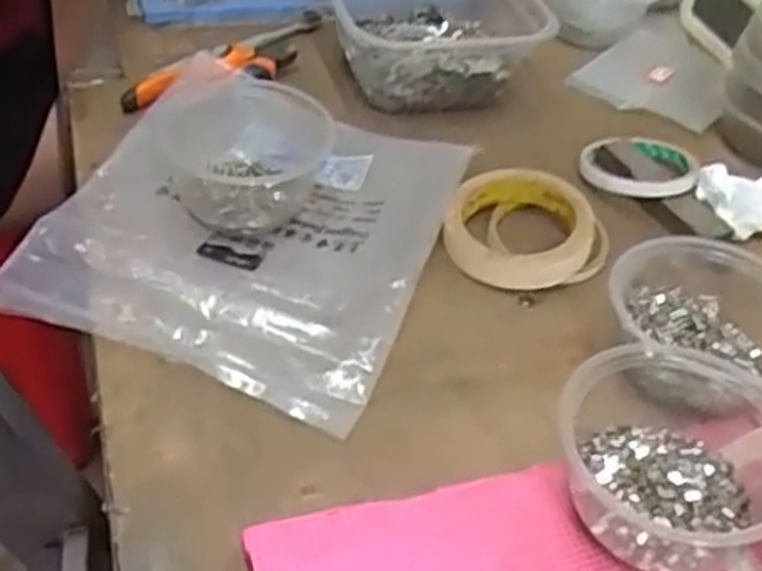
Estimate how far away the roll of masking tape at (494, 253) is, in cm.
63.2
